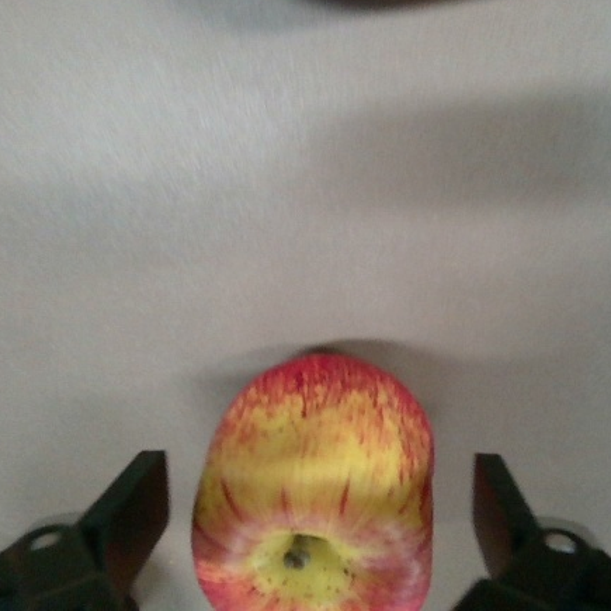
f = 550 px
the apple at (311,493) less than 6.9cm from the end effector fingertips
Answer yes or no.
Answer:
Yes.
